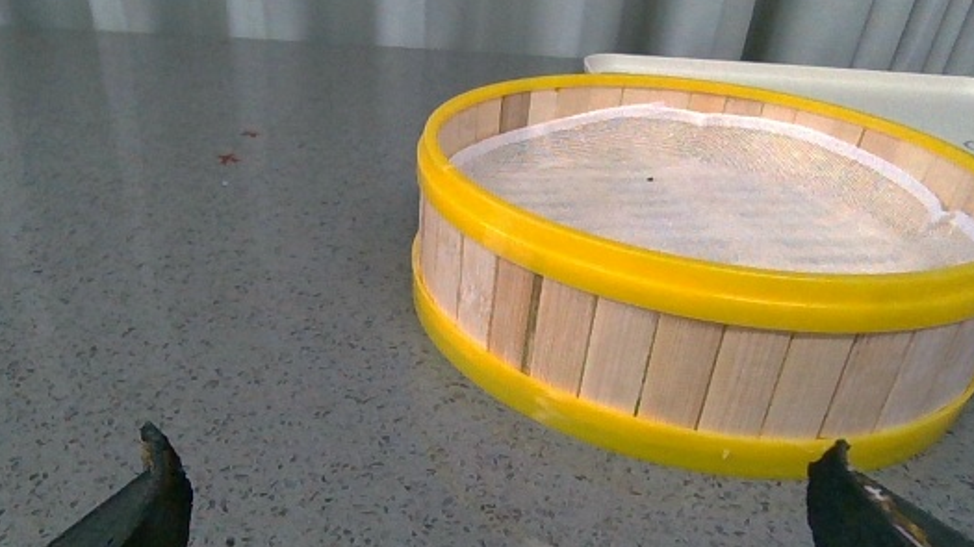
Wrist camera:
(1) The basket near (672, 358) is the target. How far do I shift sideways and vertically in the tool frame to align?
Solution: 0.060 m to the right, 0.041 m down
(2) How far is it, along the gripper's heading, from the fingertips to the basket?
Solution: 0.097 m
